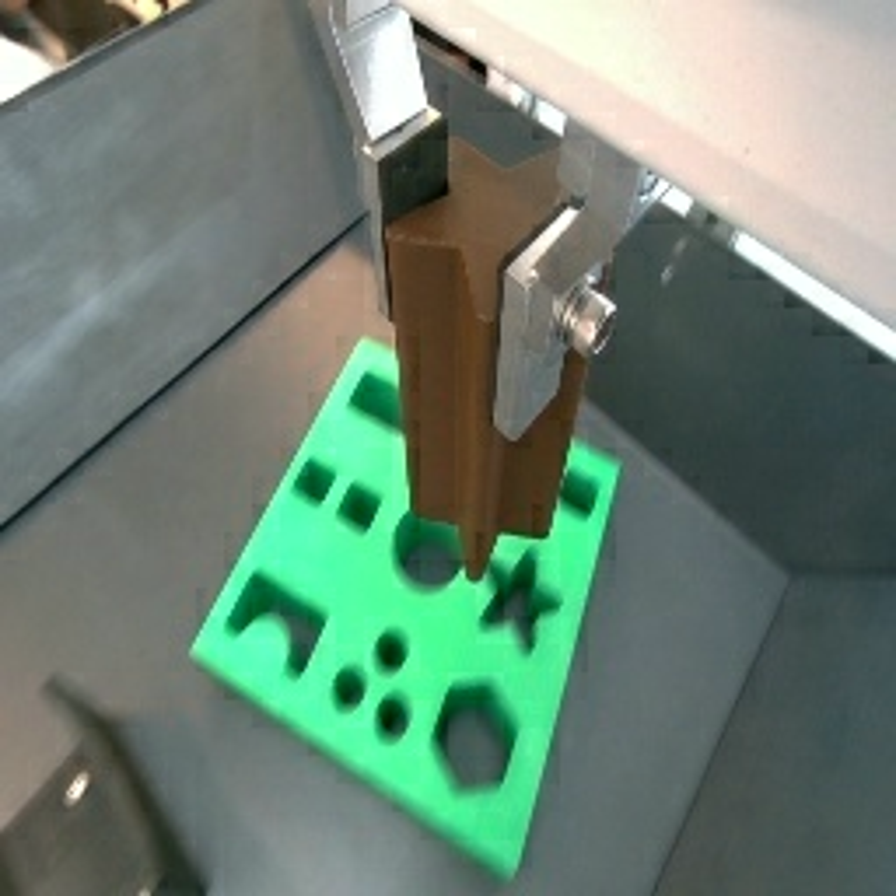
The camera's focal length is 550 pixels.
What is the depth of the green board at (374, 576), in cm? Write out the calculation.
Real span ≈ 22.5 cm
Opposite edges: (264, 521), (564, 671)
Apparent span = √((564 − 264)² + (671 − 521)²) = 335 px
Depth = focal length × real span / apparent span = 550 × 22.5 / 335 = 36.9 cm
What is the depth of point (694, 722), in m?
0.392
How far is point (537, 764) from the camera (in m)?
0.332
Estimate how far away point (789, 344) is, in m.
0.365
